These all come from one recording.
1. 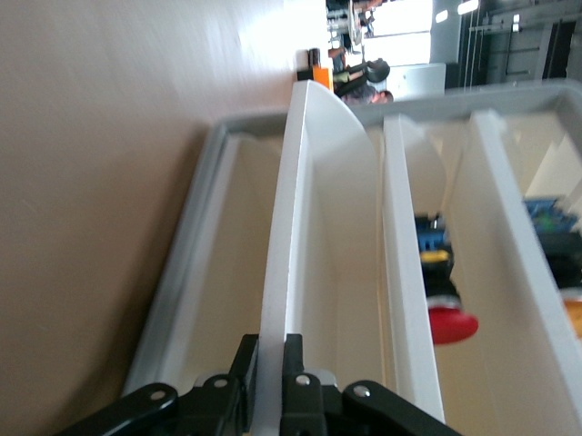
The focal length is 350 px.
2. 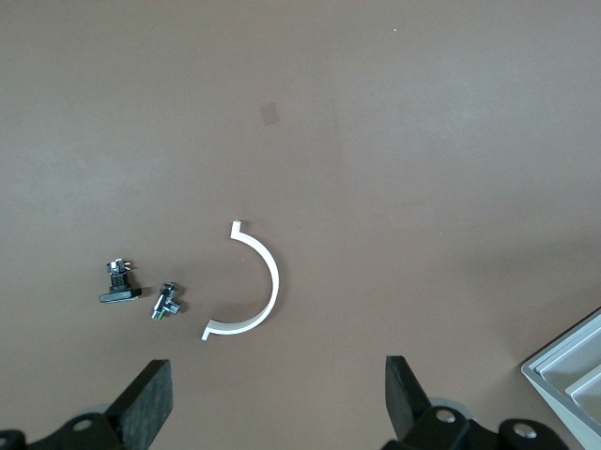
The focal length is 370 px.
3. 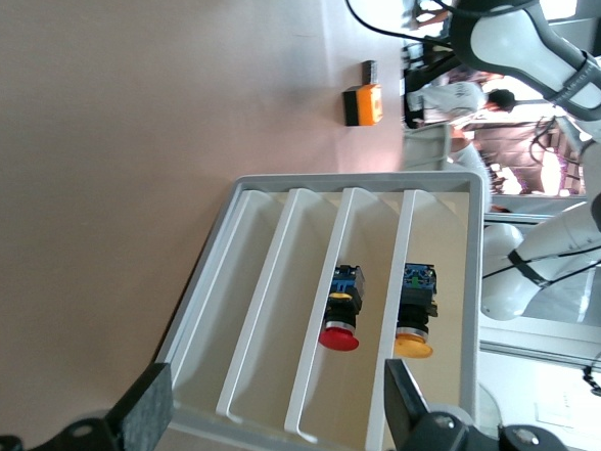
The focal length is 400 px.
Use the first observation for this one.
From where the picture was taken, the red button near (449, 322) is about 0.192 m away.
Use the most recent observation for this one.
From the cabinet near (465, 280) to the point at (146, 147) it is 0.315 m.
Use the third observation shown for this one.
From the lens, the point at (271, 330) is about 0.396 m away.
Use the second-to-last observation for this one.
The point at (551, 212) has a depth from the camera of 0.549 m.
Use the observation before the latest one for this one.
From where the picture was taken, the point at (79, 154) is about 0.548 m away.
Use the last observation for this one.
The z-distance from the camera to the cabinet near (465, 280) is 0.350 m.
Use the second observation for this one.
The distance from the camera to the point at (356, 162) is 0.544 m.
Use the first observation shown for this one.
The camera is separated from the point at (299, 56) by 0.755 m.
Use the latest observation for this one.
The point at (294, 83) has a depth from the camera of 0.646 m.
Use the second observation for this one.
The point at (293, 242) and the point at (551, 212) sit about 0.396 m from each other.
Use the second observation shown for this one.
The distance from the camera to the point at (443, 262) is 0.563 m.
